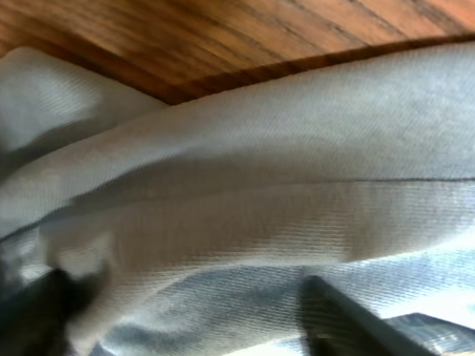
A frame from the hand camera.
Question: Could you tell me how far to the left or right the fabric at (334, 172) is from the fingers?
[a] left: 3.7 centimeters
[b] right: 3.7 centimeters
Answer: b

